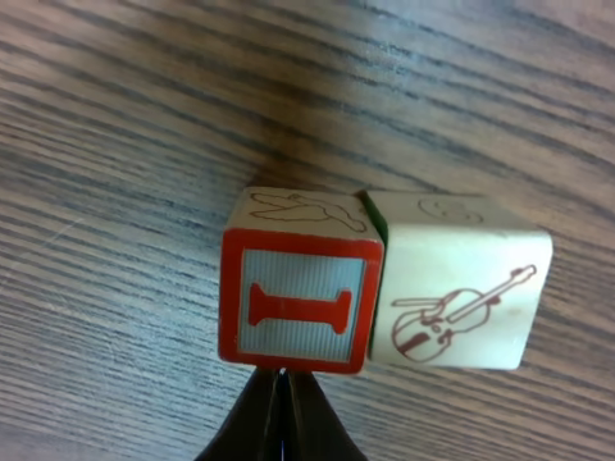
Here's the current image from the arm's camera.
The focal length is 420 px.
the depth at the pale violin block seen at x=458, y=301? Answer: Approximately 8.1 centimetres.
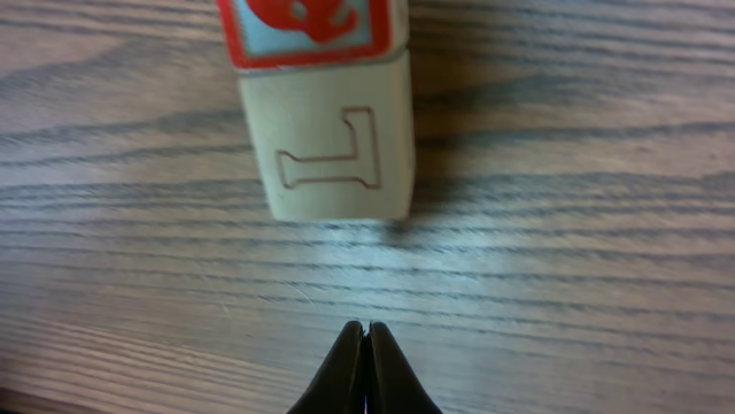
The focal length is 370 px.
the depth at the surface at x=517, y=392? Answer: Approximately 13.4 centimetres.
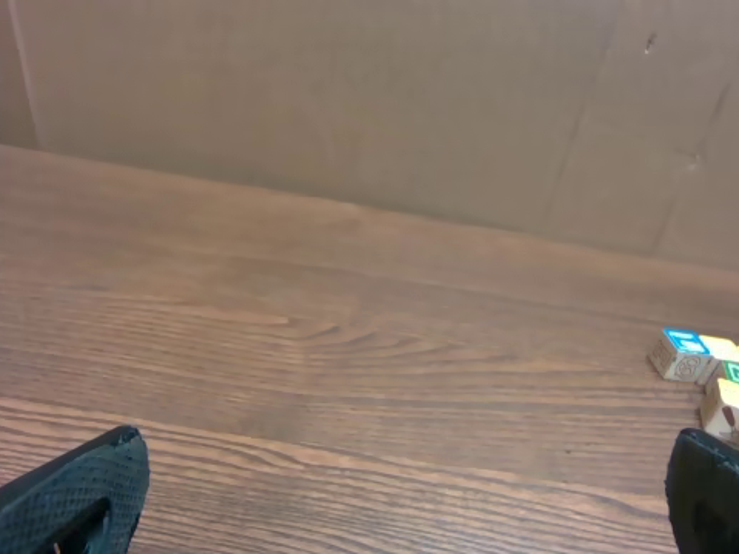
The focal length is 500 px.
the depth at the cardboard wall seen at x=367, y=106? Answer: Approximately 57.3 centimetres.
